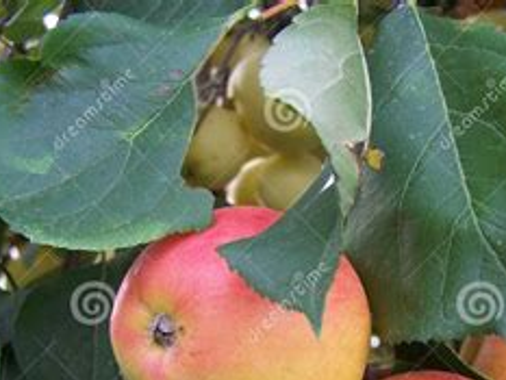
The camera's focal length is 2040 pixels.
**Question:** Estimate the distance between the camera and the green leaf near (x=474, y=185). In m, please. Format: JSON
**Answer:** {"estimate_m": 0.52}

